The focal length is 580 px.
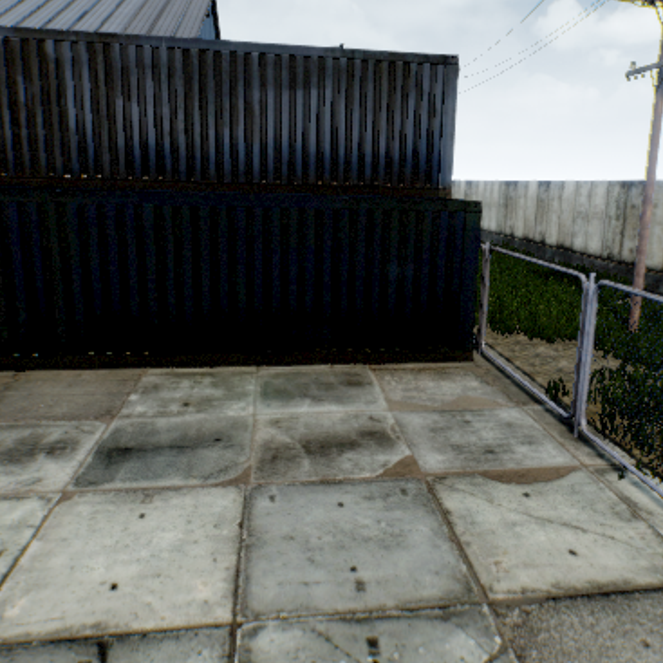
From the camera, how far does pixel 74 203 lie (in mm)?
9555

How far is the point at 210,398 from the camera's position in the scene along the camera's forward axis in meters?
8.98

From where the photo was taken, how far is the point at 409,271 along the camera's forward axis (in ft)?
34.0

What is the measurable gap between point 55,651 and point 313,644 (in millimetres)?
1797

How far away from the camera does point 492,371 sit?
1037 centimetres

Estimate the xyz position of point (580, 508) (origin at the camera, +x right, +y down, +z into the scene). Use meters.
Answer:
(2.62, 1.83, 6.01)

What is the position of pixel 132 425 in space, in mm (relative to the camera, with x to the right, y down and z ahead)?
(-2633, 1228, 8005)

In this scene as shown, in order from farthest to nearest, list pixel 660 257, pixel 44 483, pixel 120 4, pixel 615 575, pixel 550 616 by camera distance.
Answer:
pixel 120 4, pixel 660 257, pixel 44 483, pixel 615 575, pixel 550 616

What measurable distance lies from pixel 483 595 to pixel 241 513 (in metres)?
2.45

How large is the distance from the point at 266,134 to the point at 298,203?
9.58ft

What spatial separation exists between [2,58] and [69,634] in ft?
35.9

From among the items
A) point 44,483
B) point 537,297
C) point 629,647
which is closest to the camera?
point 629,647

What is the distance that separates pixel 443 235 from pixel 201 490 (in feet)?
20.3

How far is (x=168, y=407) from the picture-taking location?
863 centimetres

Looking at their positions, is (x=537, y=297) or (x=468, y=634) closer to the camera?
(x=468, y=634)

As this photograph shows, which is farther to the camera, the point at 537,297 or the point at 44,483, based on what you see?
the point at 537,297

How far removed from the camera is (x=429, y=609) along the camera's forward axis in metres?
4.63

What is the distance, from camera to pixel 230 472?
6763 millimetres

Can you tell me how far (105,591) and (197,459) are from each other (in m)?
2.26

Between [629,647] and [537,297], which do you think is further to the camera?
[537,297]

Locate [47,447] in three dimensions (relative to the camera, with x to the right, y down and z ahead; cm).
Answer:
(-343, 138, 737)

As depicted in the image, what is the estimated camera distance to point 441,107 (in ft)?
39.6

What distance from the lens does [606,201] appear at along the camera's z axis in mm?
21293
